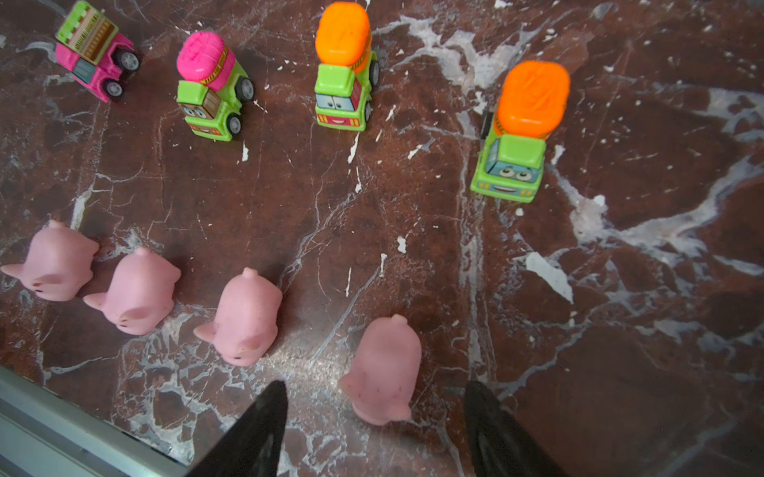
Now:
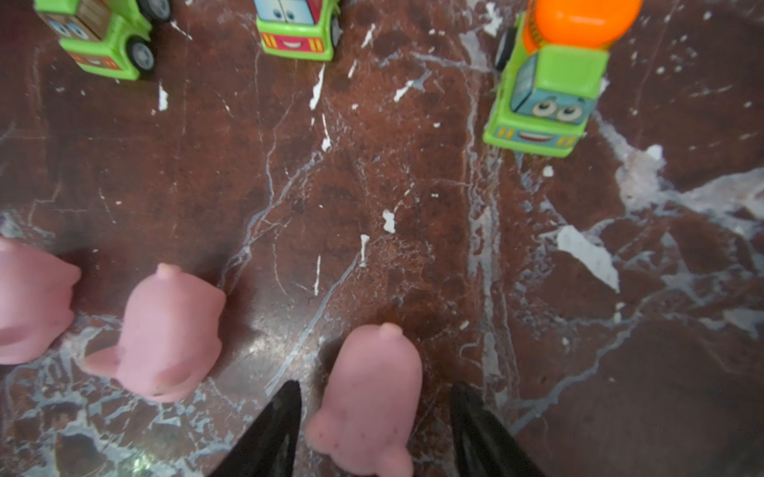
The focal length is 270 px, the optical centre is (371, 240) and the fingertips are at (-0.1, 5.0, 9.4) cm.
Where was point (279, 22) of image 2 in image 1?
[330, 109]
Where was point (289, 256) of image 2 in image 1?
[328, 267]
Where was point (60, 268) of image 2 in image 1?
[170, 269]
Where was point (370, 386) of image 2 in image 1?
[384, 356]
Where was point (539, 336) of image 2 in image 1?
[512, 334]
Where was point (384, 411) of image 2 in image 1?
[393, 374]
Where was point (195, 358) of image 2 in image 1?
[263, 334]
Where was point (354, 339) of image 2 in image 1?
[373, 325]
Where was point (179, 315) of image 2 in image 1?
[255, 303]
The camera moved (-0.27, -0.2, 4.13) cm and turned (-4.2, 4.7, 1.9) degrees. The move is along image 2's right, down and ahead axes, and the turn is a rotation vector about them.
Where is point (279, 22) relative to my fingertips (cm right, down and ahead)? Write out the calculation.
Match in image 1: (330, 109)
Lens distortion: small
Without the rotation = (330, 109) rotated by (4.2, -4.7, -1.9) degrees = (300, 83)
Parallax in y = 83 − 22 = 61 px
Pixels from centre = 83 − 240 = -157 px
Depth = (focal length × move down − pixels from centre × move ahead) / parallax = (270 × (-0.2) − (-157) × 4.13) / 61 = (-54 − (-648.41)) / 61 = 594.41 / 61 = 9.7 cm
Right of the camera ≈ -3.3 cm
Down from the camera ≈ -7.4 cm
Offset = (right, down, depth) − fingertips = (-3.3, -7.4, 9.7) − (-0.1, 5.0, 9.4) = (-3.2, -12.4, 0.3) cm
Between the fingers? no
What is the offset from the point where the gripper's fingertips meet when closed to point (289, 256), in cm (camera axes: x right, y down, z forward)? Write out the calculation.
Match in image 1: (328, 267)
Lens distortion: small
Without the rotation = (328, 267) rotated by (4.2, -4.7, -1.9) degrees = (306, 249)
Parallax in x = 306 − 289 = 17 px
Pixels from centre = 306 − 371 = -65 px
Depth = (focal length × move right − pixels from centre × move ahead) / parallax = (270 × (-0.27) − (-65) × 4.13) / 17 = (-72.9 − (-268.45)) / 17 = 195.55 / 17 = 11.5 cm
Right of the camera = (x − centre x) × depth / focal length = (289 − 371) × 11.5 / 270 = -3.5 cm
Down from the camera = (y − centre y) × depth / focal length = (256 − 240) × 11.5 / 270 = 0.7 cm
Offset = (right, down, depth) − fingertips = (-3.5, 0.7, 11.5) − (-0.1, 5.0, 9.4) = (-3.4, -4.3, 2.1) cm
Between the fingers? no
